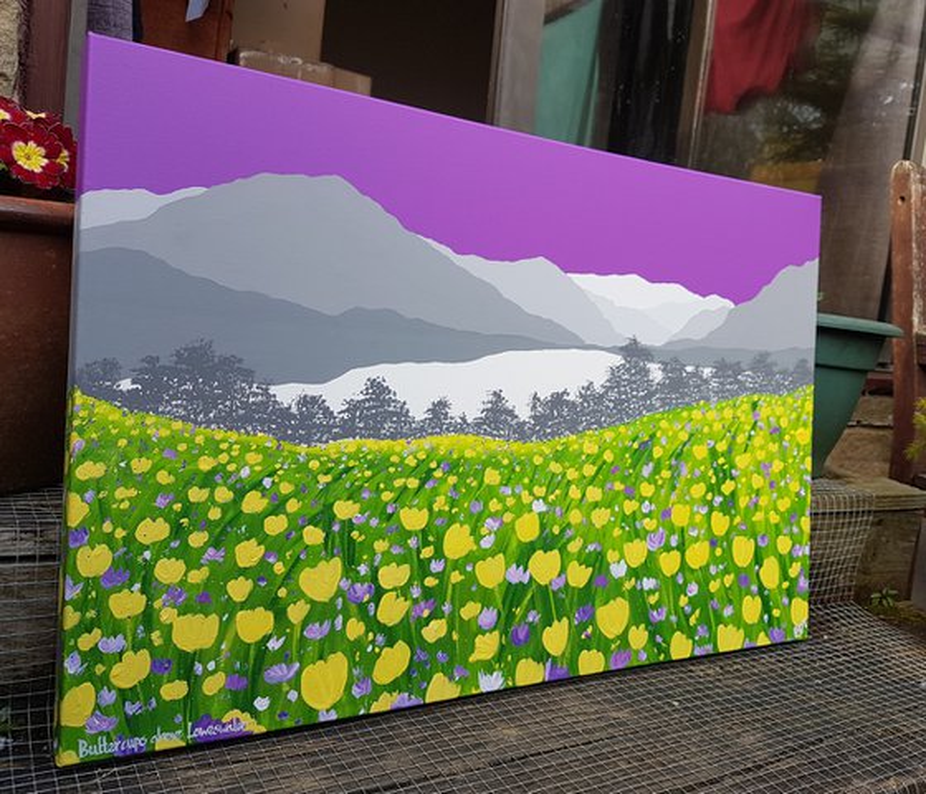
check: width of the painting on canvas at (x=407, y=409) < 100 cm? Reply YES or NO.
YES.
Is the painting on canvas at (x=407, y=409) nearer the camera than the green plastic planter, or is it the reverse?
The painting on canvas.
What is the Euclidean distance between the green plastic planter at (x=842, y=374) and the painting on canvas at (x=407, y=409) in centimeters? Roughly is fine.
Approximately 77 cm.
